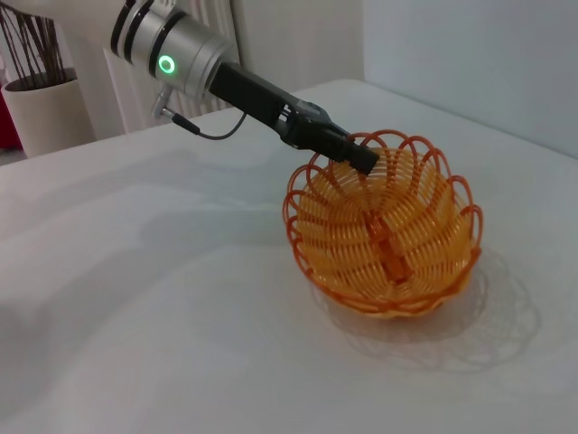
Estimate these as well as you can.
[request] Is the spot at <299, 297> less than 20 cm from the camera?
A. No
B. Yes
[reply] A. No
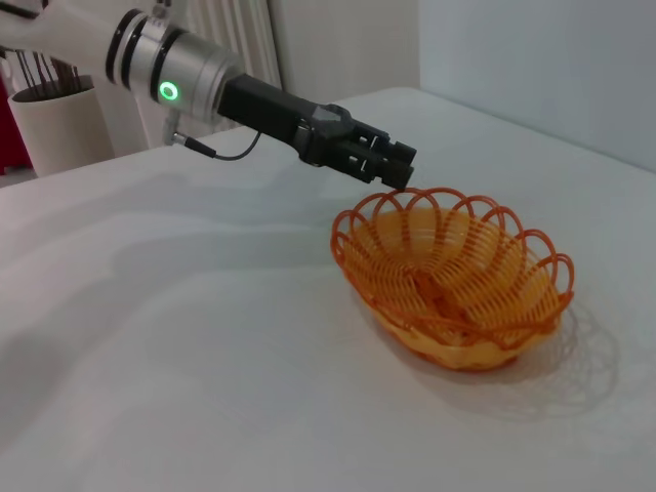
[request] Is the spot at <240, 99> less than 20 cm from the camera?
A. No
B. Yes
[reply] A. No
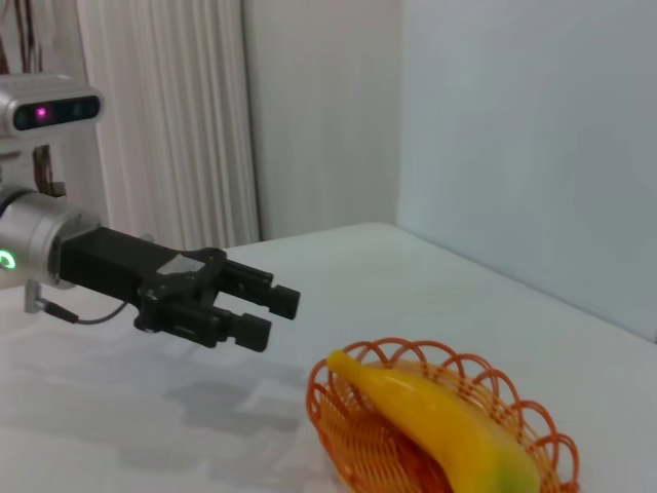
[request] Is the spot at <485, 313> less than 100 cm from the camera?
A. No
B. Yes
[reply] B. Yes
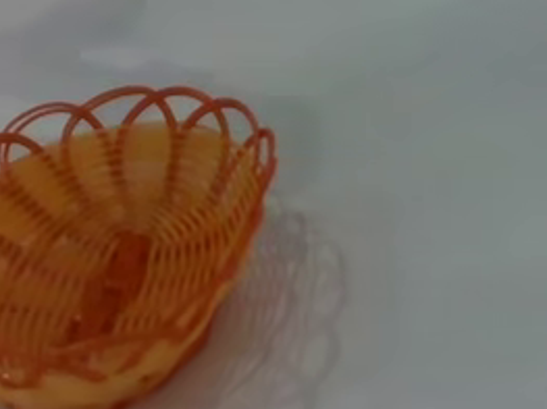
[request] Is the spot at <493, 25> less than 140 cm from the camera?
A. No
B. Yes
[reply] B. Yes
